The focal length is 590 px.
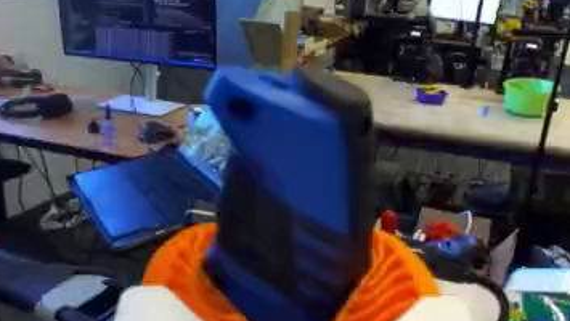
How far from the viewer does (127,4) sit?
6.452ft

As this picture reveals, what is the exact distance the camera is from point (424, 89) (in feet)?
8.868

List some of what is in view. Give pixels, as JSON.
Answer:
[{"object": "screwdriver", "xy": [289, 220]}]

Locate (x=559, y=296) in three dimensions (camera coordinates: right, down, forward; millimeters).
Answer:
(401, 199, 852)

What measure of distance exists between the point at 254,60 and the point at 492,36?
9.660 feet

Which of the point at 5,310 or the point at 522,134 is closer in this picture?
the point at 5,310

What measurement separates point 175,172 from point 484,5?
402.6 centimetres

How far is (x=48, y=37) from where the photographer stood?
274.8cm

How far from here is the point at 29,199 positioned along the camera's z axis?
2776 millimetres

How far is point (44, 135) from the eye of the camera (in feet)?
5.608

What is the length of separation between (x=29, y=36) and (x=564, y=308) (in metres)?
2.505

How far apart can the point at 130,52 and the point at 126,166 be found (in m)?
0.878

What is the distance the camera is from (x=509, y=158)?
206.1cm

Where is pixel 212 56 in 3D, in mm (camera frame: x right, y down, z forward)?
(-232, -330, 1901)

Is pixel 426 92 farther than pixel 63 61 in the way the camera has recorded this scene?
No

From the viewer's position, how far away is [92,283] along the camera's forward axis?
41.0 cm

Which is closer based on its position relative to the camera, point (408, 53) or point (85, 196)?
point (85, 196)

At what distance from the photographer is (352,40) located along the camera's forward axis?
4.108 m
